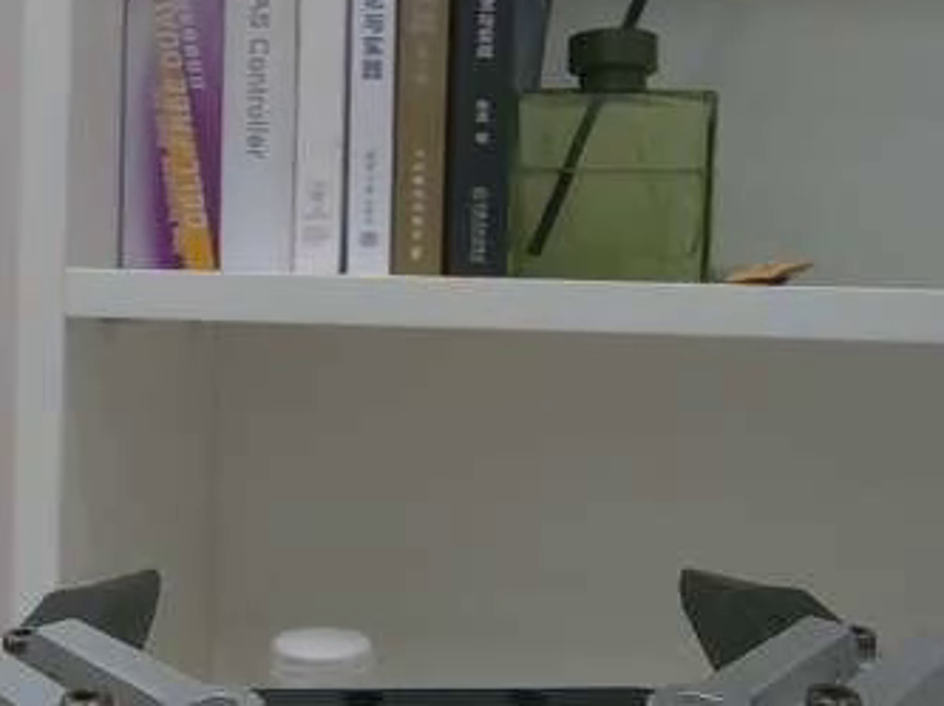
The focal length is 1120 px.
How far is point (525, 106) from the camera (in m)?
0.497
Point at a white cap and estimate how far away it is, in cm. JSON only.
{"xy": [313, 659], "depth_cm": 41.7}
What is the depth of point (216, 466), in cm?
64.0
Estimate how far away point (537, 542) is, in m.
0.623
